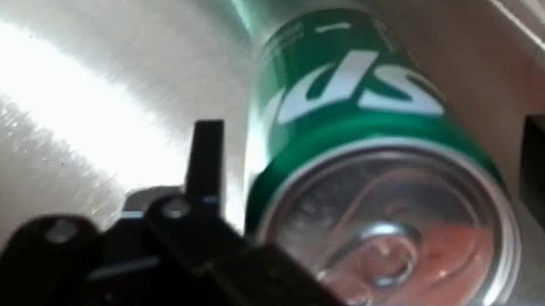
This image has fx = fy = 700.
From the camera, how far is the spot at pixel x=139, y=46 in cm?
21.7 cm

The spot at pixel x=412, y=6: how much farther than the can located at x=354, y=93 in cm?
5.9 cm

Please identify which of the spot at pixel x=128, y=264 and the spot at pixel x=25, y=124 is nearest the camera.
the spot at pixel x=128, y=264

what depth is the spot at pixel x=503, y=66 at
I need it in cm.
22.4 cm

